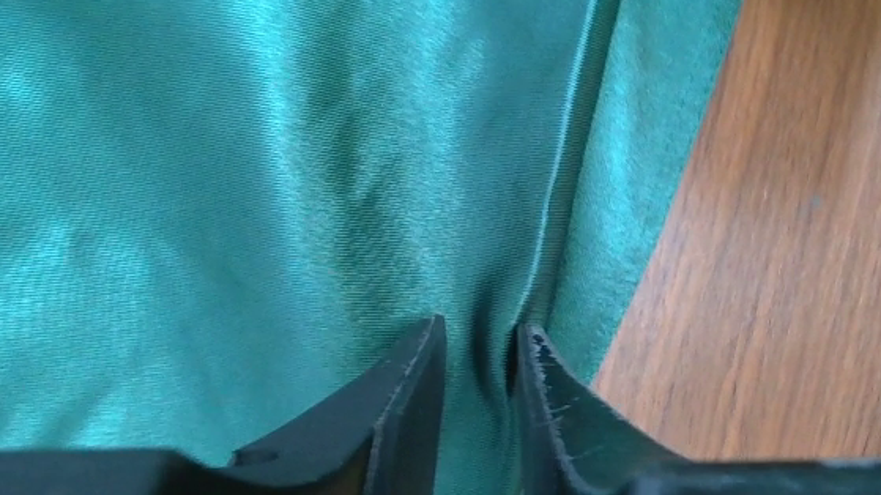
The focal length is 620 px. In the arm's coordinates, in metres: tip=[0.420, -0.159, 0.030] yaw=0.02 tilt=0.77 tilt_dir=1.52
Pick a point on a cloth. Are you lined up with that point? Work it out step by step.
Cloth: at (331, 96)
Spot straight below the gripper: (479, 326)
Offset right in the picture ≈ -0.035 m
Offset up in the picture ≈ 0.057 m
Picture right, in the arm's axes = (cos(yaw), sin(yaw)) = (cos(0.02), sin(0.02)) = (1.000, 0.020)
Picture up, in the arm's axes = (-sin(yaw), cos(yaw)) = (-0.020, 1.000)
Move = offset right × picture right + offset up × picture up = -0.035 × (1.000, 0.020) + 0.057 × (-0.020, 1.000) = (-0.036, 0.056) m
New position = tip + move = (0.420, -0.159) + (-0.036, 0.056) = (0.384, -0.103) m
Distance to move = √((-0.036)² + 0.056²) = 0.067 m
Lined up (within 0.02 m)? 0.067 ≥ 0.02, so no
